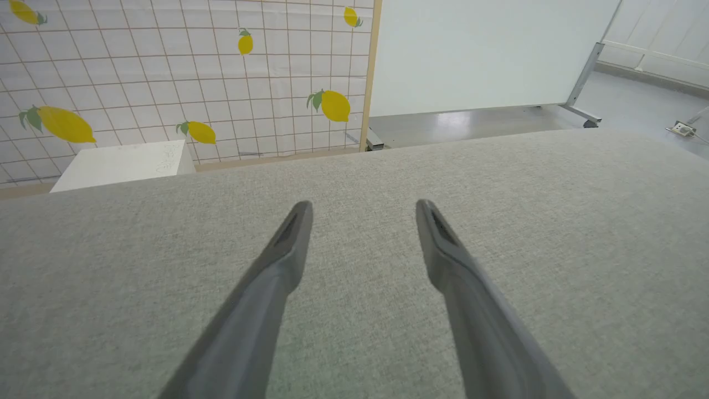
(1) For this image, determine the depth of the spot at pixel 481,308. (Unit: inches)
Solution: ~3 inches.
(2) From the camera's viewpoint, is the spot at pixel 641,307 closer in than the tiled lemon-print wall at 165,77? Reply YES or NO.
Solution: YES.
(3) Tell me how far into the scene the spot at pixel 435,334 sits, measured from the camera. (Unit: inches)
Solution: ~5 inches.
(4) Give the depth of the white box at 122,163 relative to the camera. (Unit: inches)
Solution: ~22 inches.
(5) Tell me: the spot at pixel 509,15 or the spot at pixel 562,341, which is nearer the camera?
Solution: The spot at pixel 562,341.
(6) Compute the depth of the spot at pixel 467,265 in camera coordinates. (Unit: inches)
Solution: ~3 inches.
